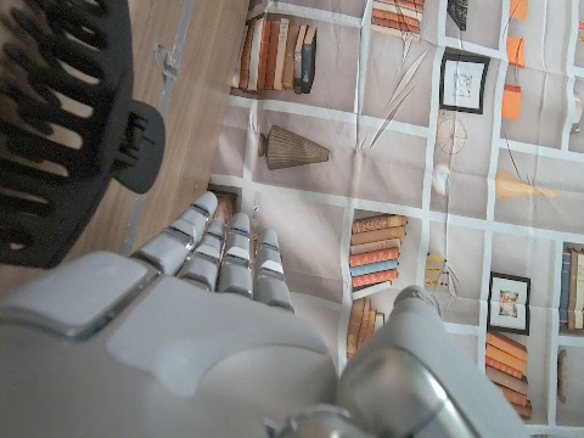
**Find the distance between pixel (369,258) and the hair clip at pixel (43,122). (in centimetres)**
51.2 cm

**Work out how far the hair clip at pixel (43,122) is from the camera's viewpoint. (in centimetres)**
10.2 cm

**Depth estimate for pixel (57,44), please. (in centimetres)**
9.6 cm

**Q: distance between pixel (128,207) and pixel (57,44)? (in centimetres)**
13.7 cm

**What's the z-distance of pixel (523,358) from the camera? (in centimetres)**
58.2 cm

